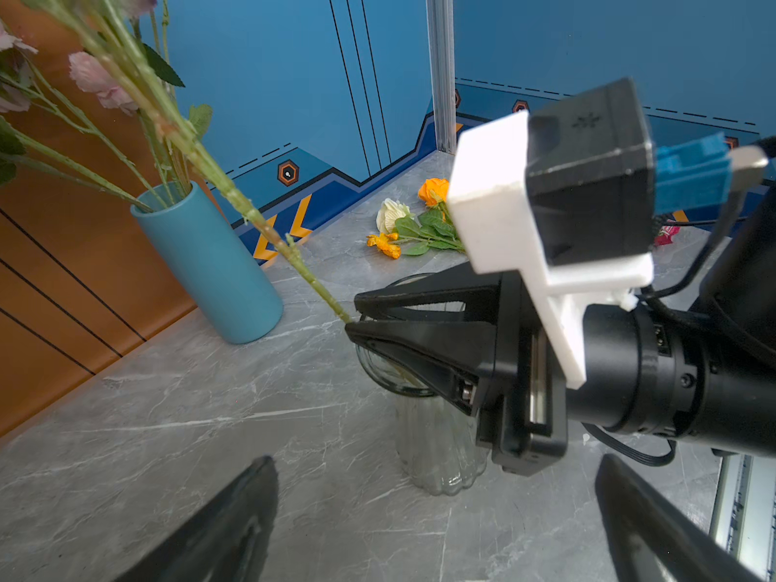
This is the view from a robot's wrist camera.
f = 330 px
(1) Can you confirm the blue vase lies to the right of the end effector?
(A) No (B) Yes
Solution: (A) No
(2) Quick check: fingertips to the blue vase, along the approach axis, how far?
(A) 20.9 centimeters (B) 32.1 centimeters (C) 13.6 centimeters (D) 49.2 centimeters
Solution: (B) 32.1 centimeters
